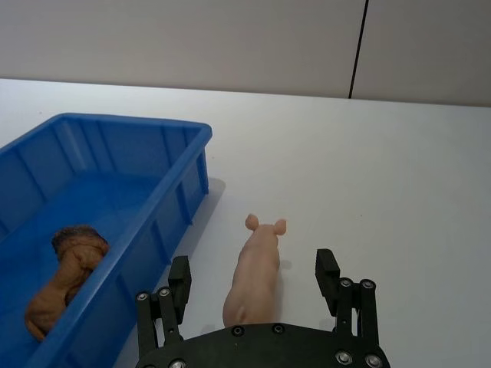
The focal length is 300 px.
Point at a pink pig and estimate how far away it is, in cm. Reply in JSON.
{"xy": [249, 302], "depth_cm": 16.8}
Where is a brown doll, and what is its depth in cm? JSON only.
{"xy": [79, 245], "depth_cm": 22.0}
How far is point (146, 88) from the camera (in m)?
0.578
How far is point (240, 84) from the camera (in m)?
0.552
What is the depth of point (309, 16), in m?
0.458
